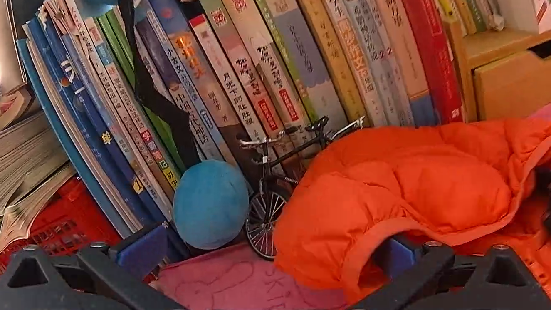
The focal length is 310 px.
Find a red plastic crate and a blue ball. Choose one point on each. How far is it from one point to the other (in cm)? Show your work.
Red plastic crate: pixel (70, 222), depth ~ 26.0 cm
Blue ball: pixel (211, 202), depth ~ 24.3 cm
Offset across the image ~ 15.6 cm
Depth offset = 26.0 - 24.3 = 1.7 cm
Straight-line distance = sqrt(offset across the image**2 + depth offset**2) = sqrt(15.6**2 + 1.7**2) = 15.7 cm
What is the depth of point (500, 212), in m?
0.14
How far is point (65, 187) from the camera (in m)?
0.24
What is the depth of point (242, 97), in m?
0.27
